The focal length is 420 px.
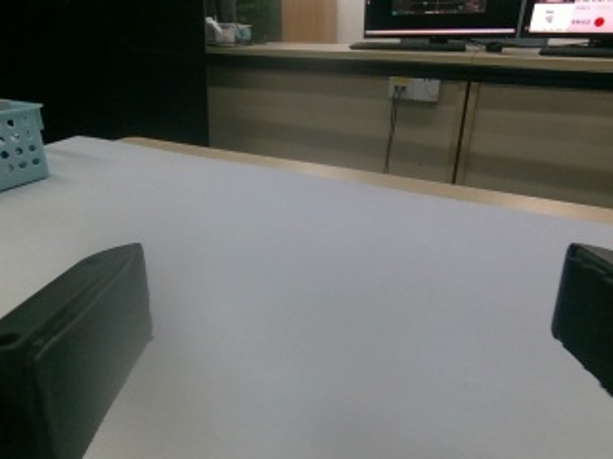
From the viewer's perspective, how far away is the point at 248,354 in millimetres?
228

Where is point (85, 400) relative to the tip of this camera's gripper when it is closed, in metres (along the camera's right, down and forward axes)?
(-0.044, 0.020, -0.049)

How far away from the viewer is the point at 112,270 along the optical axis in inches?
2.93

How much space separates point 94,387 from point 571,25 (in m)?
1.779

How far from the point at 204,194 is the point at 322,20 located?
2015 mm

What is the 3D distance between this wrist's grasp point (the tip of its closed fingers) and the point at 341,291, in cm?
17.1

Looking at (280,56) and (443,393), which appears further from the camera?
(280,56)

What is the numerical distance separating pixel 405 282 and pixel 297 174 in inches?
9.19

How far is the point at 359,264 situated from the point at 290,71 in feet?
4.578

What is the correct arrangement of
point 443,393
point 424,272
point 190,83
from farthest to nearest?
point 190,83
point 424,272
point 443,393

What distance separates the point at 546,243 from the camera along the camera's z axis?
0.335m

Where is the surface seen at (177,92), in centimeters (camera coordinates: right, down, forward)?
(-40.9, -43.4, 132.0)

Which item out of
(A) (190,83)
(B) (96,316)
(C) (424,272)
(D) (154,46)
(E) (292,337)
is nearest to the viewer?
(B) (96,316)

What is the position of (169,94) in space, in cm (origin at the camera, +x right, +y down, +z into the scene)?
(-42.4, -41.9, 129.2)

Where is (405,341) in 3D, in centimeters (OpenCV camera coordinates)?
(5.6, 6.4, 23.6)

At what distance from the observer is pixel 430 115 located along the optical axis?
1416 mm

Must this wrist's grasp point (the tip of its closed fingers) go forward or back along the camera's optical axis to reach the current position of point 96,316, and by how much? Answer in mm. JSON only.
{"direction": "back", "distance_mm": 45}

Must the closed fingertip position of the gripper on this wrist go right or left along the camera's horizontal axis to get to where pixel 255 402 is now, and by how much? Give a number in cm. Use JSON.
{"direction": "left", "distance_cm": 3.5}

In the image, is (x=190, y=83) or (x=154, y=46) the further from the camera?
(x=190, y=83)

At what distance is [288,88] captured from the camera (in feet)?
5.227

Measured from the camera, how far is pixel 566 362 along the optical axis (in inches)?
8.62

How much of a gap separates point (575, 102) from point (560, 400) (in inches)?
51.34

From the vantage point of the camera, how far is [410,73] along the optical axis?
1302 mm

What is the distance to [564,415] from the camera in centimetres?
18.9

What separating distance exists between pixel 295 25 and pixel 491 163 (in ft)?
4.494

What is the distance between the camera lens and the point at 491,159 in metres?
1.396
